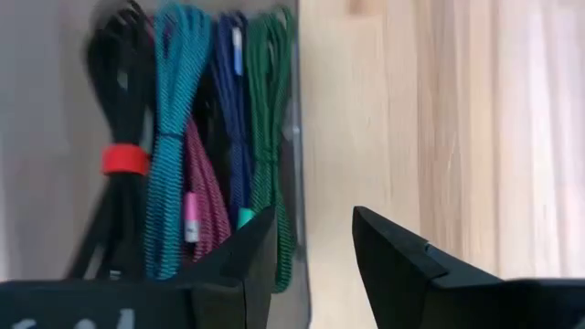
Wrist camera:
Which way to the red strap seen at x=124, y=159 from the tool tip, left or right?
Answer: left
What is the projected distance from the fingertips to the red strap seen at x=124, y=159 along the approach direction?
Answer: 5.1 cm
